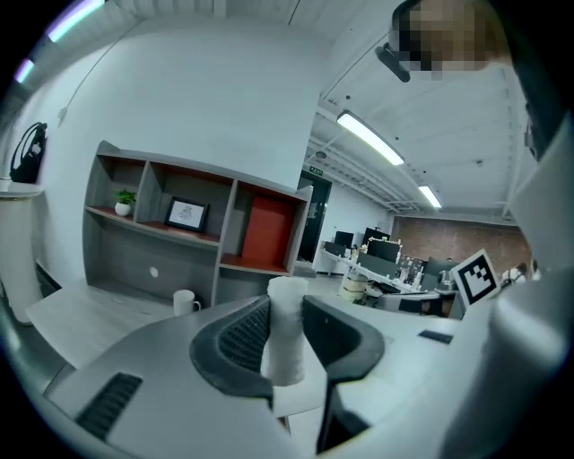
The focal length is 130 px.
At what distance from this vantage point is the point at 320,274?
13.020ft

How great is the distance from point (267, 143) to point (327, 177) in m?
3.685

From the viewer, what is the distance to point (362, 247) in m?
2.584

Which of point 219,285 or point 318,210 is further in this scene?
point 318,210

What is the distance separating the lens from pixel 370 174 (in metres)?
2.749

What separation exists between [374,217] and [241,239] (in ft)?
16.703

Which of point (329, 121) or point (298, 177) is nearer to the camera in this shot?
point (298, 177)

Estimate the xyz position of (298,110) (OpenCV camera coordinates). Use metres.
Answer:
(0.067, -0.621, 0.567)

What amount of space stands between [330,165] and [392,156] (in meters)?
1.937

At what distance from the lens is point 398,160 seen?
1498mm

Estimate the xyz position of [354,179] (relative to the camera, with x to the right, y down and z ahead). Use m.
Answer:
(2.035, -1.485, 3.585)

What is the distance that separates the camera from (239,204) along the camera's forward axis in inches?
20.98

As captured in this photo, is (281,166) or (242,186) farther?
(281,166)

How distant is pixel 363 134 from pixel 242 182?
5.717 ft

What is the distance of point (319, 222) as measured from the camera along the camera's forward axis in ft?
12.618

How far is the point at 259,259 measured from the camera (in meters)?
0.545

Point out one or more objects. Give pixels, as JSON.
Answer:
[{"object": "small white cylinder", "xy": [287, 327]}]

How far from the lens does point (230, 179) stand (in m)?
0.417
